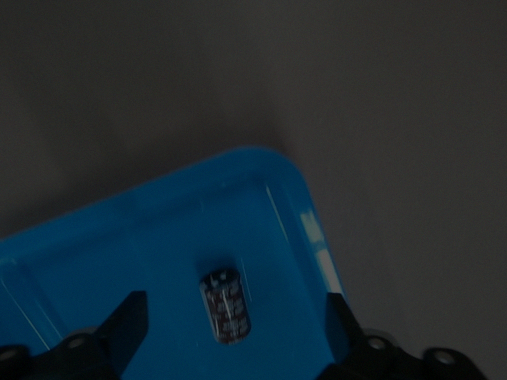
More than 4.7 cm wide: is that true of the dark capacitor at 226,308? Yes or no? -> no
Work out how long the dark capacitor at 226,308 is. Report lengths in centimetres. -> 5.3
